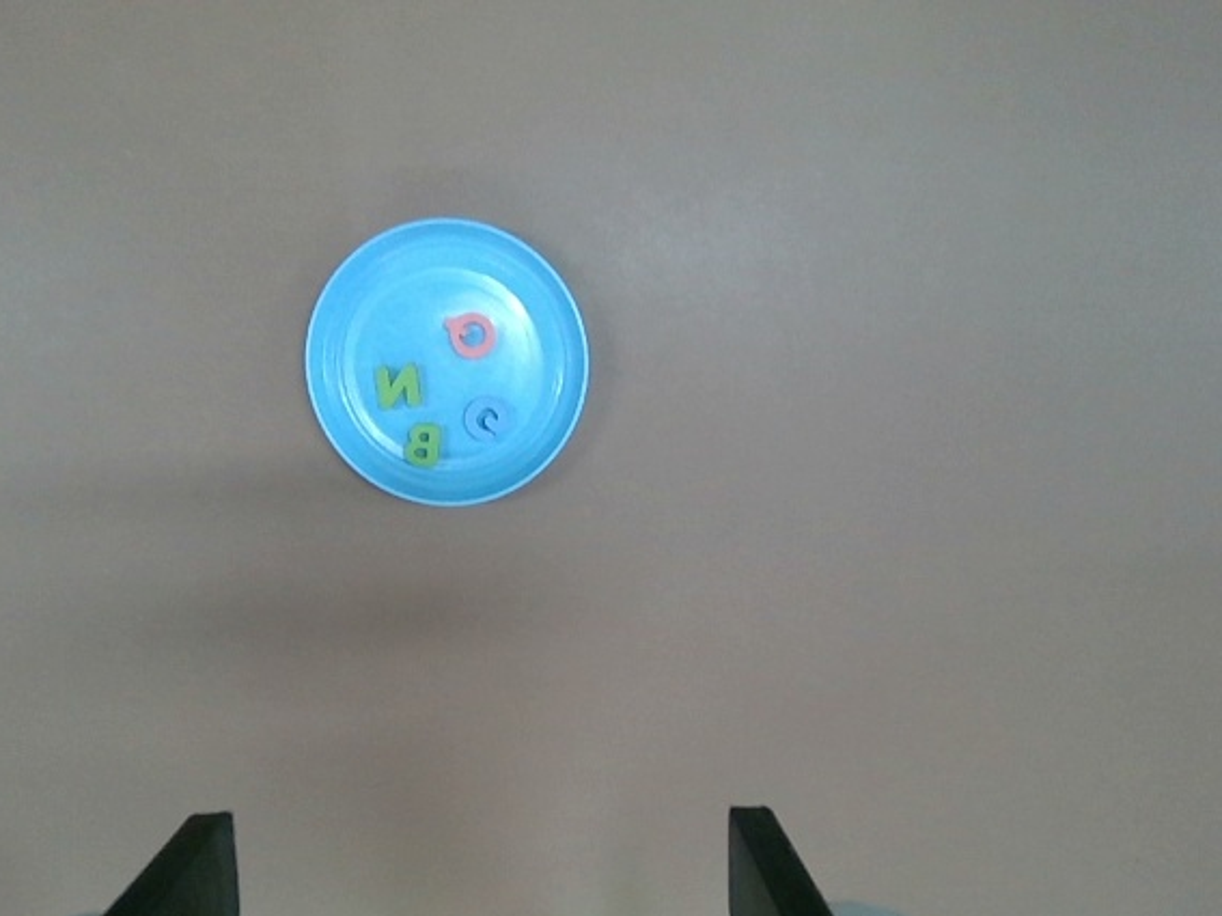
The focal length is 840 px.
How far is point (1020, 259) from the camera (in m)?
0.591
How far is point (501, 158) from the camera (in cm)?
57.8
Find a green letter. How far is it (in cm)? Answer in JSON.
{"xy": [391, 386], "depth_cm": 60.3}
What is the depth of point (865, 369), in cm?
60.8
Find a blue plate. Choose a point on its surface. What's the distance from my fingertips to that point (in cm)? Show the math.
Where the fingertips would meet: at (482, 824), depth: about 16.4 cm
Blue plate: at (449, 354), depth: about 60.2 cm
Ahead = object depth - fingertip depth = 60.2 - 16.4 = 43.8 cm
Right of the fingertips: about -5.3 cm
Down from the fingertips: about -18.0 cm
Distance = sqrt(ahead^2 + right^2 + down^2) = sqrt(43.8^2 + (-5.3)^2 + (-18.0)^2) = 47.7 cm
